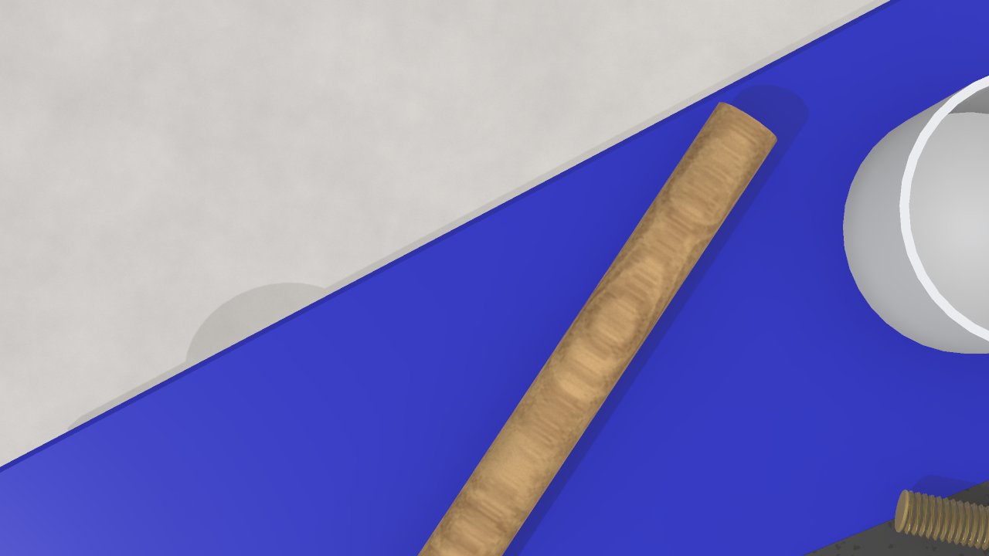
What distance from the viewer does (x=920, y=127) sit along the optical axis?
2.193ft

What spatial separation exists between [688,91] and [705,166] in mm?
670

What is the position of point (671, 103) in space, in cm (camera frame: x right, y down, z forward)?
(11.8, -11.7, 140.0)

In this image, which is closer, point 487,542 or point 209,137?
point 487,542

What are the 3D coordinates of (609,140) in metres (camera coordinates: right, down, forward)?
(0.077, -0.092, 1.399)

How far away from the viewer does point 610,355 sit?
2.412 ft

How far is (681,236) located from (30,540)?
0.26 metres

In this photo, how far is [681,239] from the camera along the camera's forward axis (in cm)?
73.6

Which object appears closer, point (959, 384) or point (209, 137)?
point (959, 384)

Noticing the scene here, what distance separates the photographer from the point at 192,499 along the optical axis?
758mm

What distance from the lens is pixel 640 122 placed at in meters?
1.40

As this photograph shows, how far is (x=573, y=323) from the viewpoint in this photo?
2.443 feet

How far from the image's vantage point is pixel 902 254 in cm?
66.4

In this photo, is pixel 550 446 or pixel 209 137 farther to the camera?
pixel 209 137

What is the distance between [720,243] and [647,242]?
3.7 centimetres

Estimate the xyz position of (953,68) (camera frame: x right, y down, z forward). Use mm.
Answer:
(168, -77, 765)

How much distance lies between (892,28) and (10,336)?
2.604ft

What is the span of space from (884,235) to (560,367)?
0.12 metres

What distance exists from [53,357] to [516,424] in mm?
721

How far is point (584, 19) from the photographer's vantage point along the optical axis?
1.40 meters

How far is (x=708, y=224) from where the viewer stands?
2.424ft
